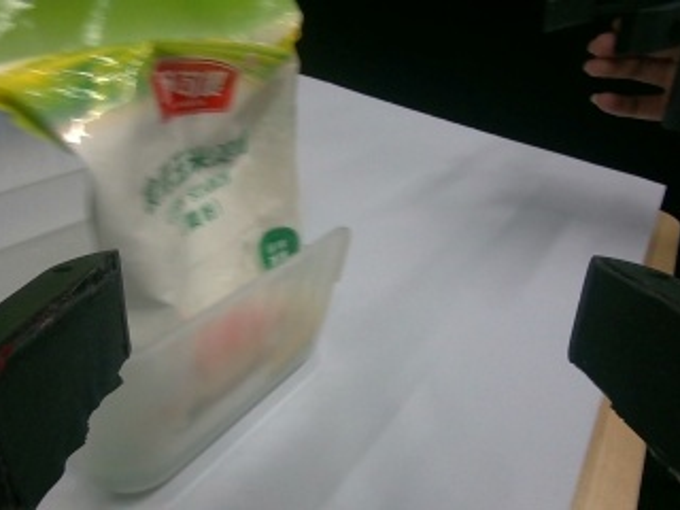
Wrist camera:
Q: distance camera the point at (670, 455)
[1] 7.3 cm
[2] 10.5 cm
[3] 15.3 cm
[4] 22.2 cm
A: 1
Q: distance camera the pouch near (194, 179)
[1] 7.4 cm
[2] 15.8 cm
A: 2
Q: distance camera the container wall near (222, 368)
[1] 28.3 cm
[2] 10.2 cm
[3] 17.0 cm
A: 3
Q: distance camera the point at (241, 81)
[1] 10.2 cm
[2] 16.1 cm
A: 2
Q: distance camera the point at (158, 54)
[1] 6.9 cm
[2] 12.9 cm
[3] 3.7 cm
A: 2
